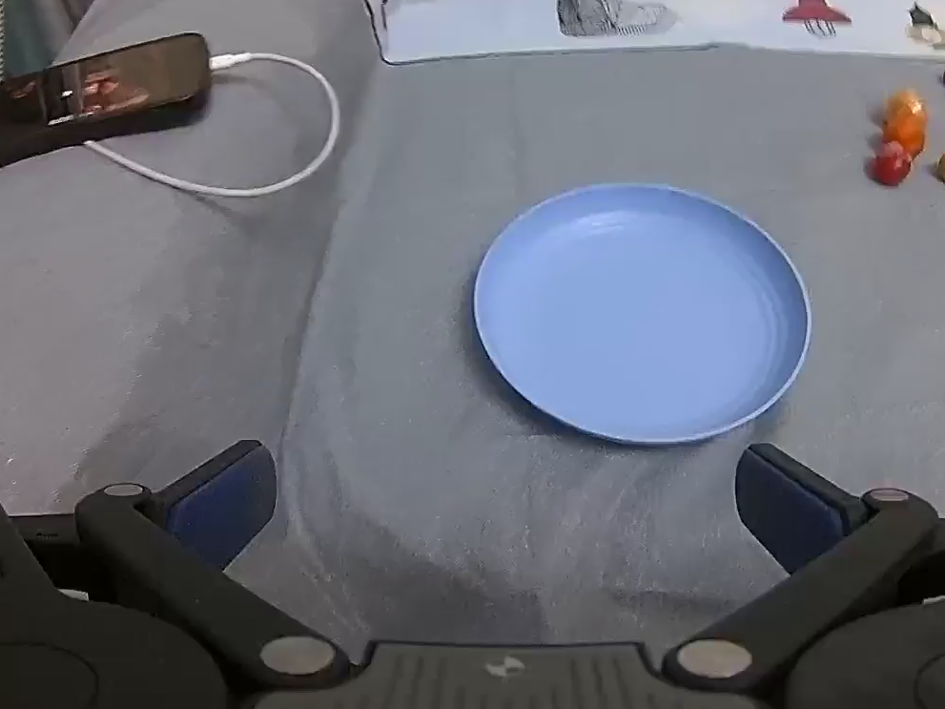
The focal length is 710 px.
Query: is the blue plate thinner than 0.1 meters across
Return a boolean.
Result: False
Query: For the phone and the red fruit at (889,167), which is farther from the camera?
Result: red fruit
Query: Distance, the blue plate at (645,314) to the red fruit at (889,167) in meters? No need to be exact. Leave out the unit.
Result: 0.25
